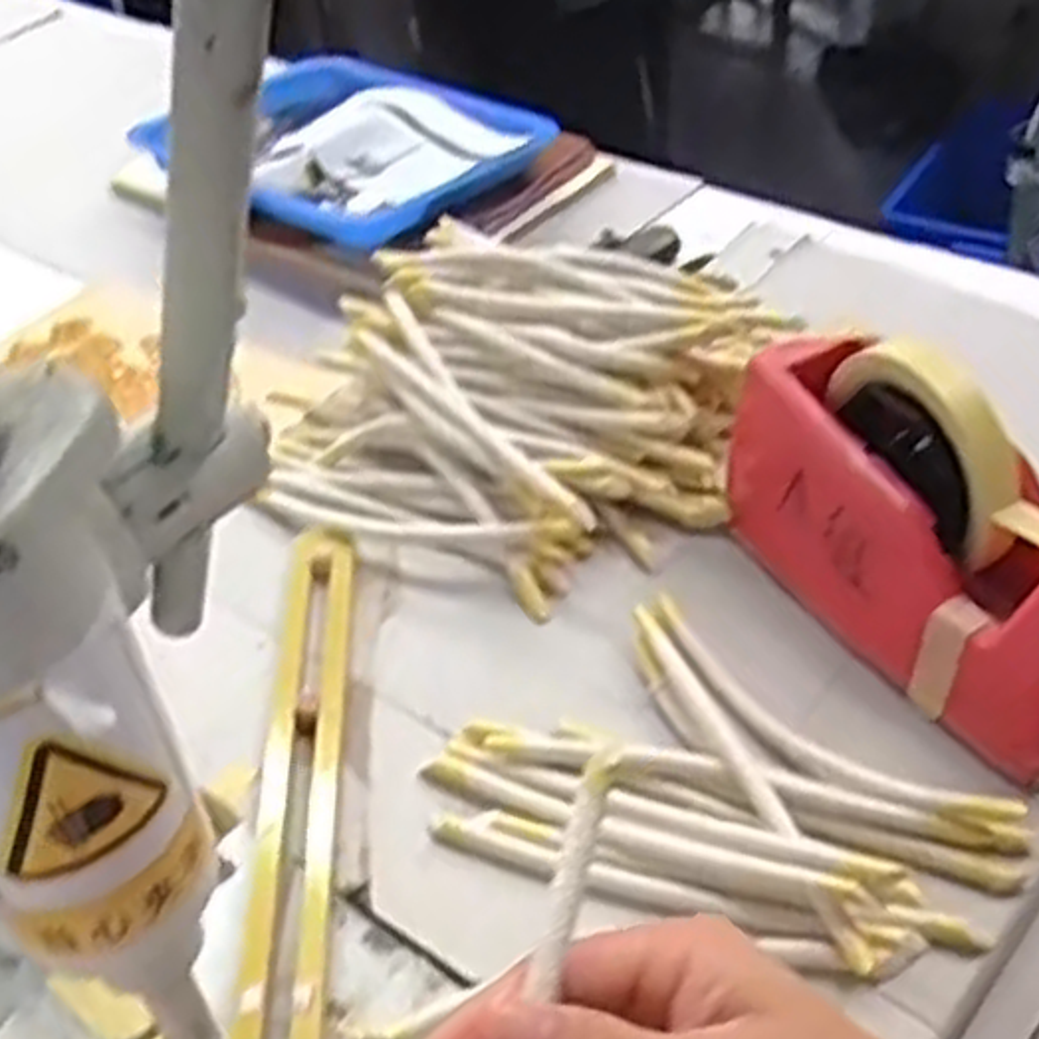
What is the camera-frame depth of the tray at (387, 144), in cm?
100.8
